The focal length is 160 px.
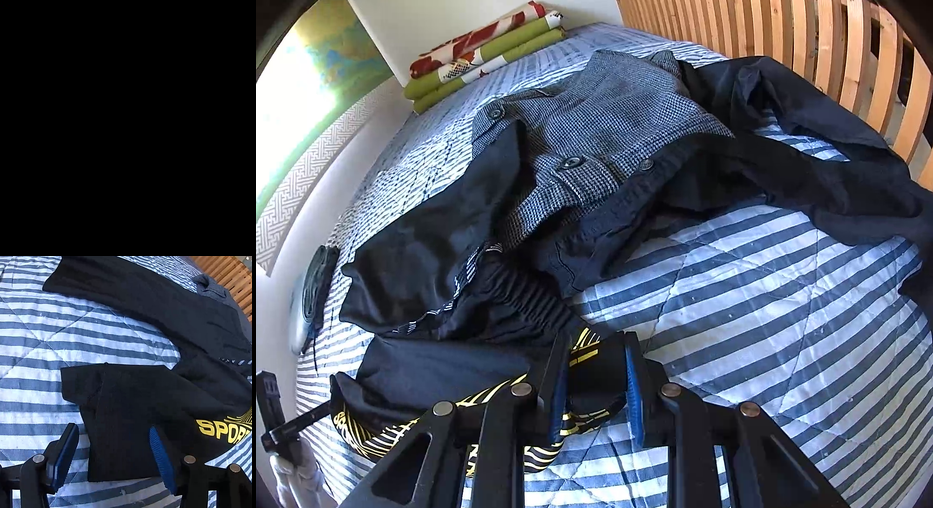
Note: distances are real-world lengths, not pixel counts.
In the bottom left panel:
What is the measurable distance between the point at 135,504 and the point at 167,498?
1.55 inches

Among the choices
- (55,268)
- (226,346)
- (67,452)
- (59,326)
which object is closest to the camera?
(67,452)

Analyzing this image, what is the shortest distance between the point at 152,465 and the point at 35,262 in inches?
12.06

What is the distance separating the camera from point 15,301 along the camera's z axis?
13.3 centimetres

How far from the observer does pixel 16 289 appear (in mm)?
138

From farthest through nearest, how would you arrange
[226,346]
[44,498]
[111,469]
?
[226,346] > [111,469] > [44,498]

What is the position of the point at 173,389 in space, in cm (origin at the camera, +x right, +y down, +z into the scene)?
(5.4, 0.9, 17.8)

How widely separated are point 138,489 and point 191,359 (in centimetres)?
17.8

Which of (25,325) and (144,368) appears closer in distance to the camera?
(25,325)

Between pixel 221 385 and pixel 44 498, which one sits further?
pixel 221 385

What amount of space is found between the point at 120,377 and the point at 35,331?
96 mm

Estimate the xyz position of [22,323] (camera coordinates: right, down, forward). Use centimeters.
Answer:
(-10.2, -6.0, 13.0)

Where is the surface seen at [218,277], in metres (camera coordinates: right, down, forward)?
(0.596, -0.654, 0.739)

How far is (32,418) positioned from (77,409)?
39 millimetres

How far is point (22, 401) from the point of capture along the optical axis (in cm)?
11.0

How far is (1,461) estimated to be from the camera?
0.08m

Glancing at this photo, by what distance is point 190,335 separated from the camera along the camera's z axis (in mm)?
238

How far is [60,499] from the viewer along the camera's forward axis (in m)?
0.10

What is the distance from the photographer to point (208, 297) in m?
0.33

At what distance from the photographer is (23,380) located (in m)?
0.12

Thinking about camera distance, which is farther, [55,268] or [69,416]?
[55,268]

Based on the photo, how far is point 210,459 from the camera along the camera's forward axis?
172 millimetres

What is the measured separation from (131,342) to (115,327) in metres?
0.03
